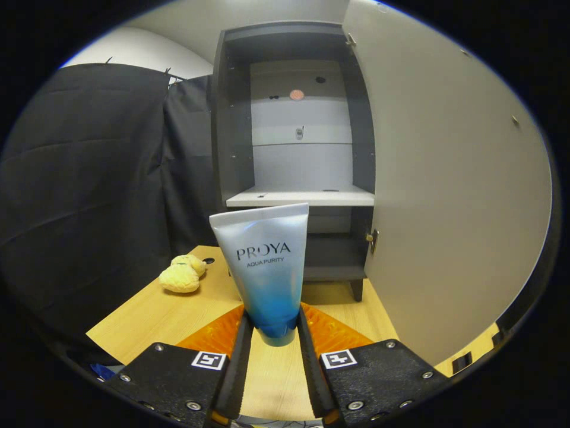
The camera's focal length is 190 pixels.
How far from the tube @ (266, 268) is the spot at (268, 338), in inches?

about 2.9 in

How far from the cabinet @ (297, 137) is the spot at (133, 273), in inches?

about 39.8 in

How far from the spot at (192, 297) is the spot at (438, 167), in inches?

about 26.1 in

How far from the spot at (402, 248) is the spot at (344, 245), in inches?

about 11.6 in

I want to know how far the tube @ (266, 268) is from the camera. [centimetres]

about 9.6 cm

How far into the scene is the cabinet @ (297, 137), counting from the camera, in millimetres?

about 606 mm

